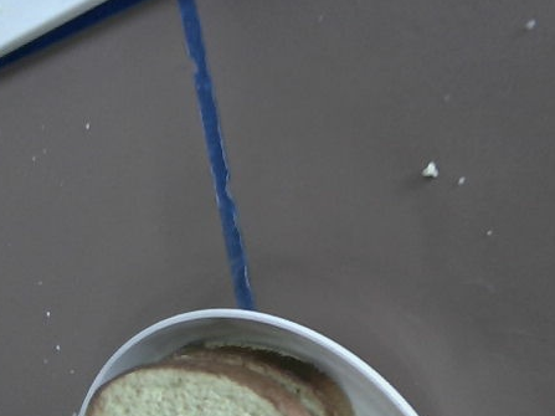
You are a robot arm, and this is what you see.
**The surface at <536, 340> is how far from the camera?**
212 millimeters

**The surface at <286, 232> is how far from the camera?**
259 millimeters

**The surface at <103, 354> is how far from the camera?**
315 millimeters

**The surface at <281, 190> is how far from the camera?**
259 millimeters

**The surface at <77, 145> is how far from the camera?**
315 millimeters

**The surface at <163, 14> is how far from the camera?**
282 millimeters

